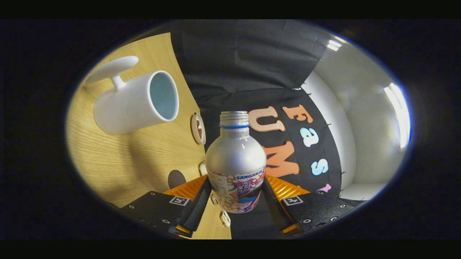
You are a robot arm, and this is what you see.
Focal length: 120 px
Operator: Do you know how wide the silver bottle is?
Robot: About 58 millimeters across.
